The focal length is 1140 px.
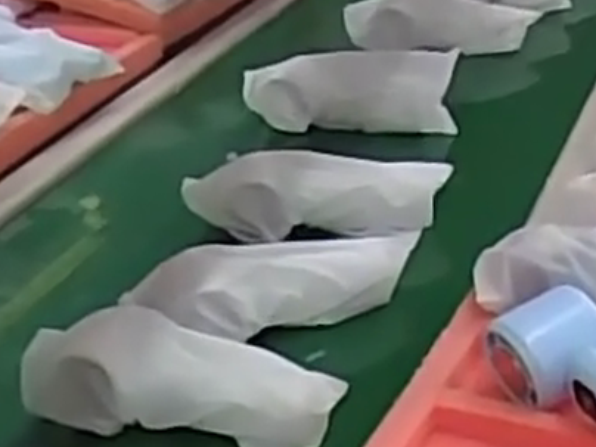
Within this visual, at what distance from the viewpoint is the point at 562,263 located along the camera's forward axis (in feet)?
2.18

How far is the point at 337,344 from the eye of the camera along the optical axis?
782 mm

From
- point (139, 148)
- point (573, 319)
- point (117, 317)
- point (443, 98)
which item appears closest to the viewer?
point (573, 319)

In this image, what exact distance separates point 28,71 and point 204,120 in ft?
0.94

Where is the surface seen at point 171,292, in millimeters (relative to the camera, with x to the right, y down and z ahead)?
(-79, 43, 718)

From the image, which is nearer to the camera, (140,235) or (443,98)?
(443,98)

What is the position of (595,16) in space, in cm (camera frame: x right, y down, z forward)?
(36.2, -25.1, 137.0)

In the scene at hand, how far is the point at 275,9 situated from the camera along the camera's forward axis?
1.37 metres

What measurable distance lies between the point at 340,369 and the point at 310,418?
15.5 centimetres

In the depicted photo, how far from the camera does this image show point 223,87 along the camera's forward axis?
1276 mm

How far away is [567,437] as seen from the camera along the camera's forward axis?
0.60 meters

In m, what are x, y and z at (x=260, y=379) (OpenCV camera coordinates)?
(-0.021, 0.088, 0.647)

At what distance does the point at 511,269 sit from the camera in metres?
0.68

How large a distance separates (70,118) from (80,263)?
0.456 feet

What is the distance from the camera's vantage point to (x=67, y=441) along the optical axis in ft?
2.26

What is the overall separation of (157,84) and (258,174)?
0.33m

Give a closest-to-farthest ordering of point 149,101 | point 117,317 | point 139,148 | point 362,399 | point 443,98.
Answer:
point 117,317, point 362,399, point 443,98, point 149,101, point 139,148

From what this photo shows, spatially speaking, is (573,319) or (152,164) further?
(152,164)

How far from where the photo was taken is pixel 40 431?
69.4 cm

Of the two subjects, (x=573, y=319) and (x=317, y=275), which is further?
(x=317, y=275)

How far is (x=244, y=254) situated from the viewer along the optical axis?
0.75 meters

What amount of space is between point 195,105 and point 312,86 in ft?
0.92

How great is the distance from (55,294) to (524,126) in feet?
1.65
